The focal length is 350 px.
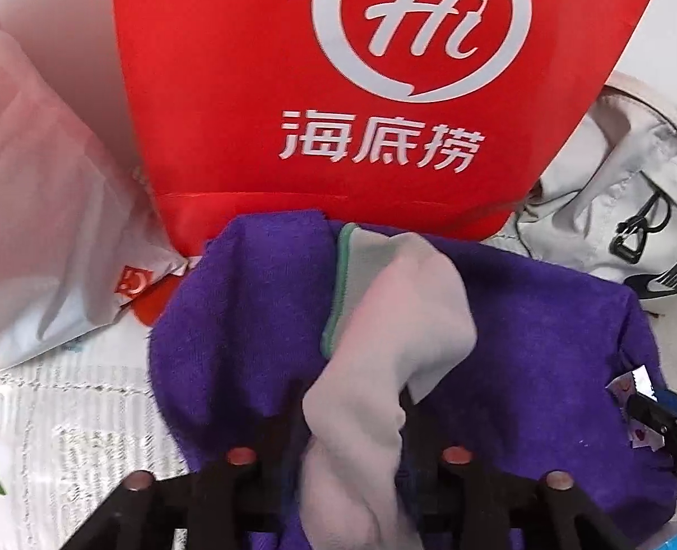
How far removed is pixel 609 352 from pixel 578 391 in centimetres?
5.9

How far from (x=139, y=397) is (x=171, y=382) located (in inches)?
2.06

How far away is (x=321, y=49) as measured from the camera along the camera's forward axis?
106 mm

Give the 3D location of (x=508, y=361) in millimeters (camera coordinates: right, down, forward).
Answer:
(109, 54, 197)

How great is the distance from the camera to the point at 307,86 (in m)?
0.120

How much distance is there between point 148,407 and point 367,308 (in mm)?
126

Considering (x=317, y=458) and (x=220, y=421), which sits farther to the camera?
(x=220, y=421)

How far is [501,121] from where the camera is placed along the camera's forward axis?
0.466 feet

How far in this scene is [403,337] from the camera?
10.4 cm

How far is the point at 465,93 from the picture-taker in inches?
5.02

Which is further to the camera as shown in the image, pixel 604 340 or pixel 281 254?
pixel 604 340

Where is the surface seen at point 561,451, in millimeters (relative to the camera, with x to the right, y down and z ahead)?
(146, 112, 168)

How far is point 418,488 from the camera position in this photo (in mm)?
70

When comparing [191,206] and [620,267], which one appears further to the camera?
[620,267]

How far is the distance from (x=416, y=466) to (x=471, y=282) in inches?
6.13

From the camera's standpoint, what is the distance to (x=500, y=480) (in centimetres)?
6.8

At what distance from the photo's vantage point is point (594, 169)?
18.4 cm
